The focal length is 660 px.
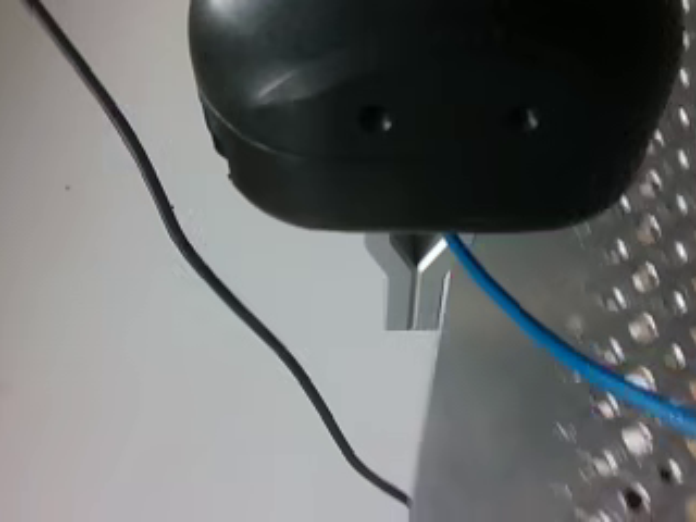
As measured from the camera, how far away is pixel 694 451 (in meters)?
0.212

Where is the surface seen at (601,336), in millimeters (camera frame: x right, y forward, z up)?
(91, 236, -27)

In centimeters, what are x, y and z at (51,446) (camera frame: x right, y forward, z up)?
(-46.9, 104.9, -29.4)

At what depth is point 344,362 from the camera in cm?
95.8

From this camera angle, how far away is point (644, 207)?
9.92 inches

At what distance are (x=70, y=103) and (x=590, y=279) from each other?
134.7cm

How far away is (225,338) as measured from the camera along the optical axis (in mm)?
1043

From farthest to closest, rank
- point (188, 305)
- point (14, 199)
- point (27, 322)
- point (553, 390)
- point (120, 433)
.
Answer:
point (14, 199), point (27, 322), point (188, 305), point (120, 433), point (553, 390)

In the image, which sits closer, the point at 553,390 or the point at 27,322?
the point at 553,390

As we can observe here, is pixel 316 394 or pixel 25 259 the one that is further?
pixel 25 259

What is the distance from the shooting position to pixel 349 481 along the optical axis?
0.890m

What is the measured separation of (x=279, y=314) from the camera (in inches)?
40.29

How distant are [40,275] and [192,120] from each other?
39.3cm

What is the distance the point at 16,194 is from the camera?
131.3 centimetres

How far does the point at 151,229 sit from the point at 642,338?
1053 millimetres

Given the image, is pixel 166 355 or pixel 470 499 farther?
pixel 166 355

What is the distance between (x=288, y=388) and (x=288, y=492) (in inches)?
5.82

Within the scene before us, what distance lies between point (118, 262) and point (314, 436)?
492 mm

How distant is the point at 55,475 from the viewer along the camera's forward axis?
40.34 inches

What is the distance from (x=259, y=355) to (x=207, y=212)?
0.939ft

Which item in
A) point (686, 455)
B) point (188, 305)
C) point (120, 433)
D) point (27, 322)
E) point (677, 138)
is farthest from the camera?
point (27, 322)

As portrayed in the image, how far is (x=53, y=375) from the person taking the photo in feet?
3.636

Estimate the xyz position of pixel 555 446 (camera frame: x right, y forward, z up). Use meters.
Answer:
(0.071, 0.225, -0.064)
